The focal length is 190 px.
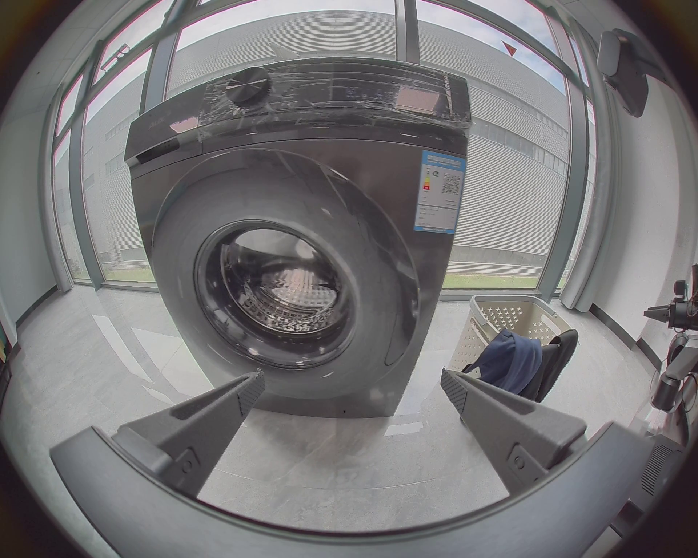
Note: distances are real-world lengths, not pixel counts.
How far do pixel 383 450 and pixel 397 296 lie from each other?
0.520 m

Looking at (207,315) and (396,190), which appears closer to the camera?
(396,190)

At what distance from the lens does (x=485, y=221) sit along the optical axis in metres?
1.018

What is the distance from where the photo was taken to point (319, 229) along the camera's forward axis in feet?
0.734

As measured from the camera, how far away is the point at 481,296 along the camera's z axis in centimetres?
57.2

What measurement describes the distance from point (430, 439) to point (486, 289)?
1184 millimetres

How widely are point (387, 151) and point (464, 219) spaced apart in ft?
3.502

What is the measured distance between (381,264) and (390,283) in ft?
0.099

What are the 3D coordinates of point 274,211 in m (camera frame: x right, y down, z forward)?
(-0.090, -0.082, 0.215)

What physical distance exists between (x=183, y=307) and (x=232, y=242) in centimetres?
17.1

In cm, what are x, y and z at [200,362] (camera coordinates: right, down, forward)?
(-40.6, 23.0, 41.5)

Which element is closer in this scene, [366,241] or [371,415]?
[366,241]

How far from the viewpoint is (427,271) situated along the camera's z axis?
0.928 feet

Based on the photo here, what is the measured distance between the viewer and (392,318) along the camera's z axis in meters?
0.271

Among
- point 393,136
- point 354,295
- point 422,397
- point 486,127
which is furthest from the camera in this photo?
point 486,127

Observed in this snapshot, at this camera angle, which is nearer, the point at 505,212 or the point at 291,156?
the point at 291,156

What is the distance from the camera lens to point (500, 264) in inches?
45.70

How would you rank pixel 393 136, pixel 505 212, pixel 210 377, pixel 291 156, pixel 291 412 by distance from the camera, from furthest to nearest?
pixel 505 212
pixel 291 412
pixel 210 377
pixel 393 136
pixel 291 156

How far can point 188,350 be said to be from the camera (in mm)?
703

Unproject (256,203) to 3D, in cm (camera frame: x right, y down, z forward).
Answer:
(-11.2, -9.2, 20.9)

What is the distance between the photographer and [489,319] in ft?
2.017

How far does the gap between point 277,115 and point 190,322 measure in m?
0.390

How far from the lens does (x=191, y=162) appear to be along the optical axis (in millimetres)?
199
